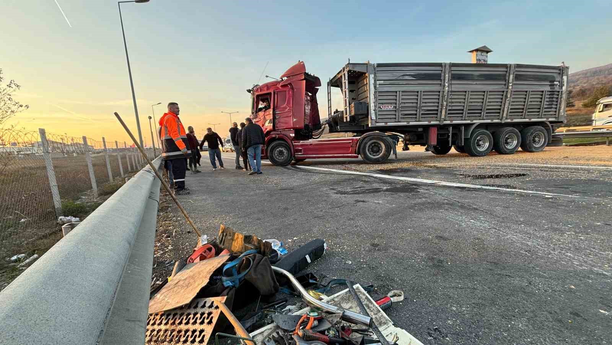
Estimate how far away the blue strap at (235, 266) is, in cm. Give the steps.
Opposite edges: (253, 249), (225, 287)
Physical size ≈ 28.5 cm
Size in the image = sqrt((253 - 225)^2 + (287 - 249)^2) = 47 px
Focal length ≈ 250 px
Depth = focal length * physical size / size in the image = 250 * 28.5 / 47 = 151.6 cm
